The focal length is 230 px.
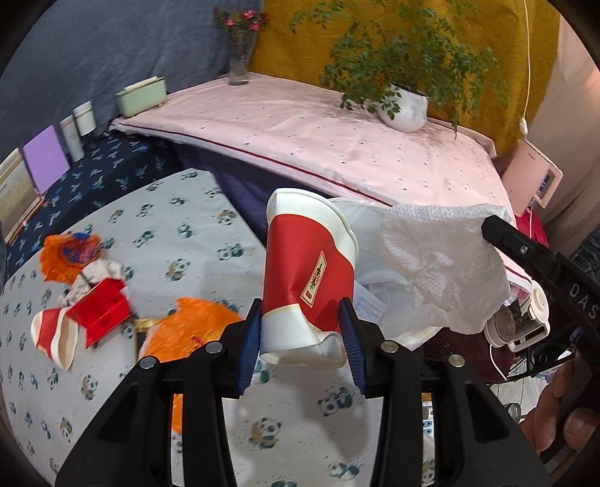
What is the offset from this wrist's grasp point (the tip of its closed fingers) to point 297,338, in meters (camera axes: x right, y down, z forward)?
(-0.001, 0.005, -0.039)

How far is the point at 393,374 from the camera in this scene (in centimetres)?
6.3

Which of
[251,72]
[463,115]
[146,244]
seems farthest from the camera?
[251,72]

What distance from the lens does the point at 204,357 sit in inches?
2.77

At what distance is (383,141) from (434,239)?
46.1 cm

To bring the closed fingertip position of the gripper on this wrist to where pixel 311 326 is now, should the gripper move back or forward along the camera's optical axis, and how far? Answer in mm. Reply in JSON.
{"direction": "back", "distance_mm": 33}

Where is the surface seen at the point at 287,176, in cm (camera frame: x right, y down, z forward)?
(-2.6, -12.5, 41.9)

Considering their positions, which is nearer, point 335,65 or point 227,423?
point 227,423

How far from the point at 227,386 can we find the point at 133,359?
232 mm

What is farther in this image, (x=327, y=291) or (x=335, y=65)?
(x=335, y=65)

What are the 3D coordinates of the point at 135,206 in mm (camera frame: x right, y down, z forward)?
(-307, -68, 346)

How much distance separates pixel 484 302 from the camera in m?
0.140

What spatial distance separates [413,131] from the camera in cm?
60.7

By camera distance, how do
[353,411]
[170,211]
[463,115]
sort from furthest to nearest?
[463,115]
[170,211]
[353,411]

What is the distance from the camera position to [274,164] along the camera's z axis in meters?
0.418

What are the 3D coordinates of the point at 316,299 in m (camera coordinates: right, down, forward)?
(0.007, 0.027, 0.106)

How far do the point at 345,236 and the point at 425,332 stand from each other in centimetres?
19.6

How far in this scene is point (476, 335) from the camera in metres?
0.517

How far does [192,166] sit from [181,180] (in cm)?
40.5

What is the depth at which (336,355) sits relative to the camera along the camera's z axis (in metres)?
0.106

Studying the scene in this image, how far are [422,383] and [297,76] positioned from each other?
3.933 feet

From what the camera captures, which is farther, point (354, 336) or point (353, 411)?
point (353, 411)

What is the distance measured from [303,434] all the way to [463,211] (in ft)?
0.799

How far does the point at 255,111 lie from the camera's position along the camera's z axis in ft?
1.940

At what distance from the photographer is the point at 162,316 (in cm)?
23.4

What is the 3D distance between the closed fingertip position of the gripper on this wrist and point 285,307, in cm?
3.7

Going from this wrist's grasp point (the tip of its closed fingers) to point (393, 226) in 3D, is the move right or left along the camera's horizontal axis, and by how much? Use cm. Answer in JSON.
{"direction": "right", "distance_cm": 8.4}
